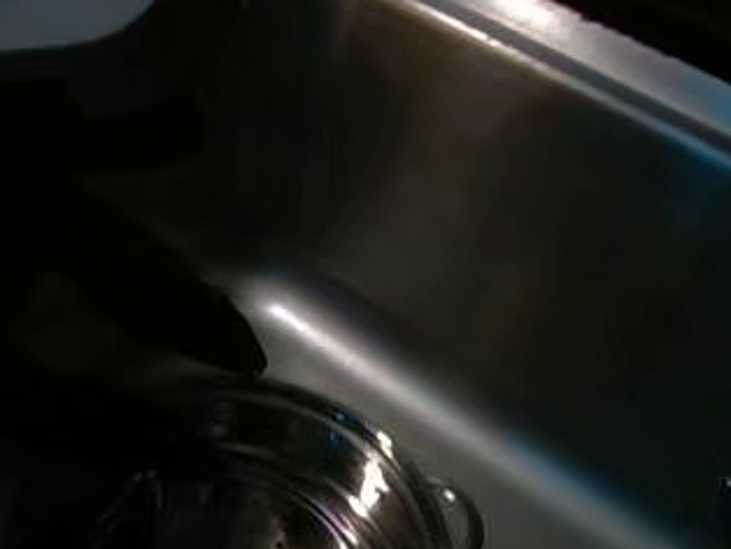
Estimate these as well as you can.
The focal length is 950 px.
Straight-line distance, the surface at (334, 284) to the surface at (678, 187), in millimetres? 182 mm
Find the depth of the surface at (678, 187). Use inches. 14.0 in
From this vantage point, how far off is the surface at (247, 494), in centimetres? 37.9 cm
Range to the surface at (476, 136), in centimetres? 39.9 cm
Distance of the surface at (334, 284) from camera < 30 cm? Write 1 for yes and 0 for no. 0
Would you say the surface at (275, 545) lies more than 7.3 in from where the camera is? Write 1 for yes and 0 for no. 1
